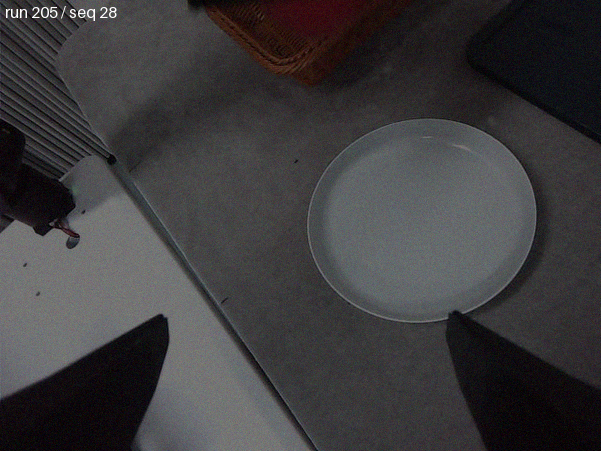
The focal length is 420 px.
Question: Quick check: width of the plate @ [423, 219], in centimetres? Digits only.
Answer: 18.7

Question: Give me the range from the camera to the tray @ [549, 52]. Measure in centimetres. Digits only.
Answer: 38.7

